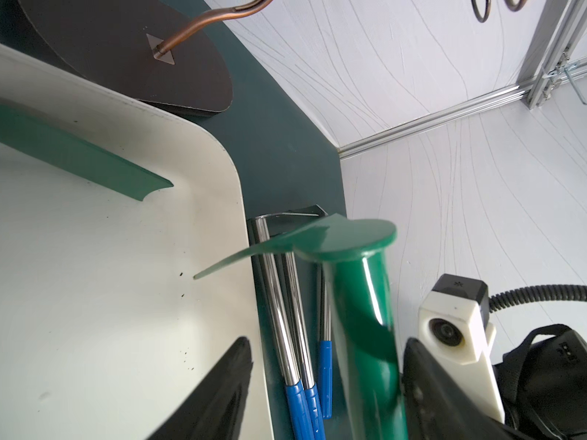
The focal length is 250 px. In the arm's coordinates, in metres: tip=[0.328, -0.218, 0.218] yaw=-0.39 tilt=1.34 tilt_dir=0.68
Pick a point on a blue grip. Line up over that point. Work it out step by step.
Blue grip: pixel (324, 345)
Spot straight below the gripper: (327, 351)
Gap right in the image ~ 0.365 m
Gap up in the image ~ 0.038 m
Image right, in the arm's axes = (cos(yaw), sin(yaw)) = (cos(-0.39), sin(-0.39)) = (0.925, -0.380)
Image up, in the arm's axes = (-sin(yaw), cos(yaw)) = (0.380, 0.925)
Move = gap right * image right + gap up * image up = 0.365 * (0.925, -0.380) + 0.038 * (0.380, 0.925) = (0.352, -0.104) m
Target = tip + move = (0.328, -0.218) + (0.352, -0.104) = (0.680, -0.322) m
Length of the move = sqrt(0.352**2 + (-0.104)**2) = 0.367 m
Already lined up (within 0.02 m)? 0.367 >= 0.02, so no
